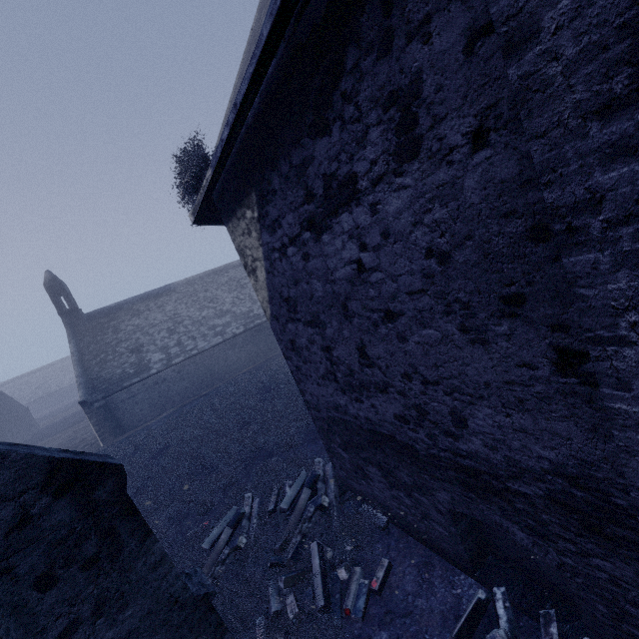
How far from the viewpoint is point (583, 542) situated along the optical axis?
2.94 metres

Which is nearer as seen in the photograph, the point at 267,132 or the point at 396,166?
the point at 396,166

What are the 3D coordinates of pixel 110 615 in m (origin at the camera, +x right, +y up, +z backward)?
(-1.98, -2.80, -3.02)

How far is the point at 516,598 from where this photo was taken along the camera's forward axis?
4.23 meters

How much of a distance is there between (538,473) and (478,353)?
1278mm

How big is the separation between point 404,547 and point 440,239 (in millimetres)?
5646

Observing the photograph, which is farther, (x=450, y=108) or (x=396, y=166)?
(x=396, y=166)

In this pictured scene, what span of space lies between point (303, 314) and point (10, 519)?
4.03 metres

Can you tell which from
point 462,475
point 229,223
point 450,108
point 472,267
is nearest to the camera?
point 450,108

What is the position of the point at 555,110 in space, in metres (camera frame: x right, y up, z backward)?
(0.94, 0.83, -1.27)

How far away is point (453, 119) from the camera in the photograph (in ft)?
7.32

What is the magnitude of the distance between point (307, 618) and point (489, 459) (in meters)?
3.94

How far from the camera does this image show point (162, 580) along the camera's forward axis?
3355mm

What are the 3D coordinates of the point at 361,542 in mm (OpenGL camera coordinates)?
(802, -4218, -6039)

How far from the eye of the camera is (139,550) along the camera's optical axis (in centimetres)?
327

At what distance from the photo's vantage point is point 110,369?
22.7 metres

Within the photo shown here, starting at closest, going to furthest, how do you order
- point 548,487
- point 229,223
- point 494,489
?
point 548,487 < point 494,489 < point 229,223

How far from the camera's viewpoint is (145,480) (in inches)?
502

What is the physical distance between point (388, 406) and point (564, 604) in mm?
3160

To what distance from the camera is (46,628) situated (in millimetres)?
2719

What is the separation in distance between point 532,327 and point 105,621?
181 inches

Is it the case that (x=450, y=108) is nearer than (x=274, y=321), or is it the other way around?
(x=450, y=108)

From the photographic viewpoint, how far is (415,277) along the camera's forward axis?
3.11 metres
